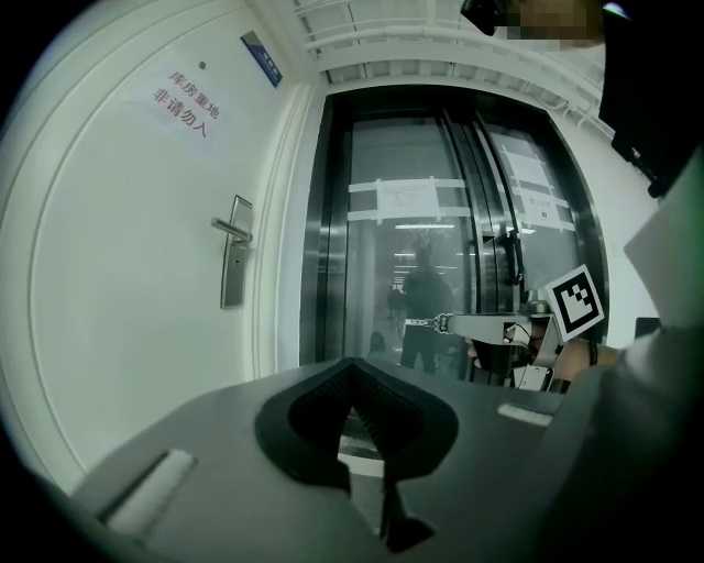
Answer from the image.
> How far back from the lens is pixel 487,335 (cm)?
15.6
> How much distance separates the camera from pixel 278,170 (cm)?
52.8
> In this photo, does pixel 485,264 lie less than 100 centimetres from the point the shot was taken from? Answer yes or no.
Yes
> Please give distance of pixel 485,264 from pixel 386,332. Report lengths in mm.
584
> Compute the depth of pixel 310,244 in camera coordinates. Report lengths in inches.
29.8
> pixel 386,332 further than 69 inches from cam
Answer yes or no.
No
